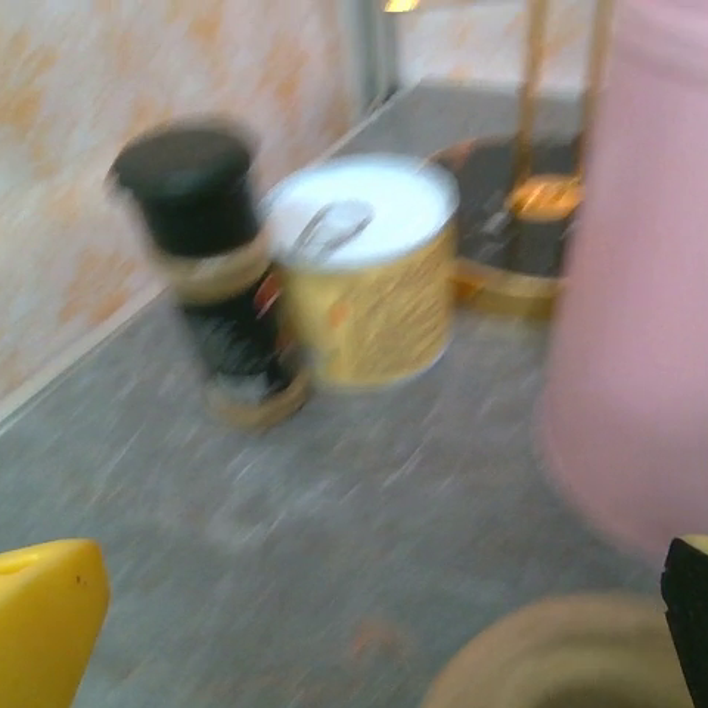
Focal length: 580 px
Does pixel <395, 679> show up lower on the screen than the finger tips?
Yes.
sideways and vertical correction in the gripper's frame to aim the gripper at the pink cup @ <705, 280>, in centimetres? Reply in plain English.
To center the pink cup @ <705, 280> on the tool axis, the gripper moves 6.7 cm to the right and 3.5 cm up.
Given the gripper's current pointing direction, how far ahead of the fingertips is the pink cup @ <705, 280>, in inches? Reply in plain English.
Along where the gripper points, the separation between its tips and the pink cup @ <705, 280> is 1.7 in.
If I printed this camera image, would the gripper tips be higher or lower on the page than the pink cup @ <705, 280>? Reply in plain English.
In the camera image, the gripper tips appear lower than the pink cup @ <705, 280>.
